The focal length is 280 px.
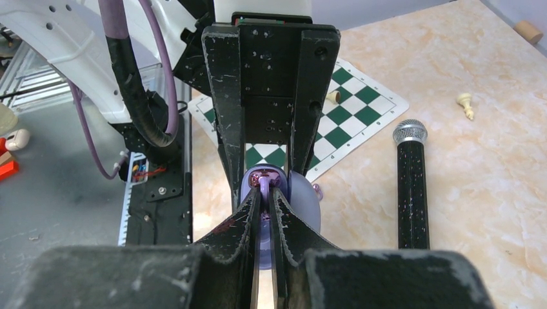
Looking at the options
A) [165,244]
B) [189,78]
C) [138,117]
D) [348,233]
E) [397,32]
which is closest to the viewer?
[138,117]

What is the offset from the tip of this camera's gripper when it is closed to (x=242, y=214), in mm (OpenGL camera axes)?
(-8, -1, 46)

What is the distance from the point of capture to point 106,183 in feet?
1.795

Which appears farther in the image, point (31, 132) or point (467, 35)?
point (31, 132)

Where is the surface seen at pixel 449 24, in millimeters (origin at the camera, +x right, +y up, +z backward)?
(393, 297, -617)

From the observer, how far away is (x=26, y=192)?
57.0 cm

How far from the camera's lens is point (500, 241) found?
374mm

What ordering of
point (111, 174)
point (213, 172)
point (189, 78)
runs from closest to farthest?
point (189, 78) → point (213, 172) → point (111, 174)

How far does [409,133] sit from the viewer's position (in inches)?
17.13

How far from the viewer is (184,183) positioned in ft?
1.695

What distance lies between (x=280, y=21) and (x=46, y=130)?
750 millimetres

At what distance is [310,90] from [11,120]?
85.1cm

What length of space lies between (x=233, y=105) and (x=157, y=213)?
1.290 feet

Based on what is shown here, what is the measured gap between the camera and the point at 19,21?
0.967 ft

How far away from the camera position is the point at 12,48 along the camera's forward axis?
3.030ft

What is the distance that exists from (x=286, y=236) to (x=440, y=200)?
41.7 centimetres

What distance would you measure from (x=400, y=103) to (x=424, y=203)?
0.721 ft

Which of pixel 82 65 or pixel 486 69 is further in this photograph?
pixel 486 69

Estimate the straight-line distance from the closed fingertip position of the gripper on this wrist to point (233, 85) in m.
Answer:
0.068

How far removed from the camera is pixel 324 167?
48.2cm

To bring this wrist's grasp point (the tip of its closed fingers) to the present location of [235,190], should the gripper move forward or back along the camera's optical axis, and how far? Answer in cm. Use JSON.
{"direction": "forward", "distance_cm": 2.5}

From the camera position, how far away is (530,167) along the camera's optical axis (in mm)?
418

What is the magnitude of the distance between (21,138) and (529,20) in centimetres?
113.9

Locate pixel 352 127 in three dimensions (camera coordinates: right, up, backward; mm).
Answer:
(146, 54, -516)

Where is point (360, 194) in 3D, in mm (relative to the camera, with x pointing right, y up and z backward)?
(139, -61, -445)

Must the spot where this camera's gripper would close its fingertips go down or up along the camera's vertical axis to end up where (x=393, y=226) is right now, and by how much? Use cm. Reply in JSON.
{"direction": "down", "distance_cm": 8.3}

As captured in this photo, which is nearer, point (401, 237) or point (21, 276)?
point (401, 237)
